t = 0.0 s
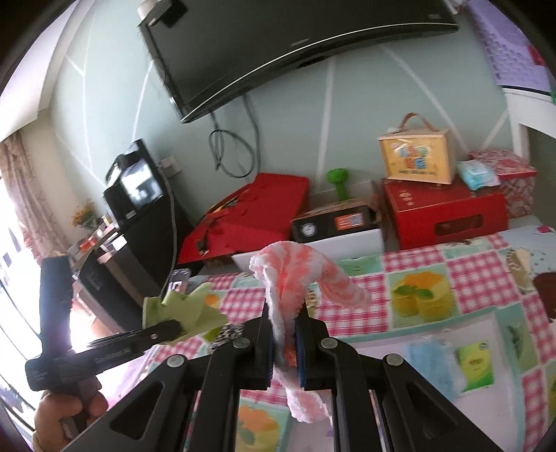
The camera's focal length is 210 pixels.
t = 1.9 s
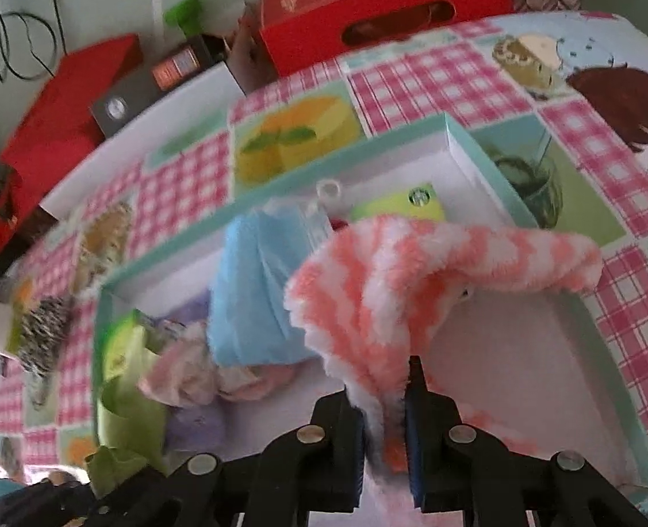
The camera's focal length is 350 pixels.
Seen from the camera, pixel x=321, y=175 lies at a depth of 21.7cm.
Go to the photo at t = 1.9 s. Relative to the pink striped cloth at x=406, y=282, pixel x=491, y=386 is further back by 4.0cm.
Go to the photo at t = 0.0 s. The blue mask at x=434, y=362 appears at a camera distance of 16.1cm.
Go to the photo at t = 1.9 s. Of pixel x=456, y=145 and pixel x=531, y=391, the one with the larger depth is pixel x=456, y=145.
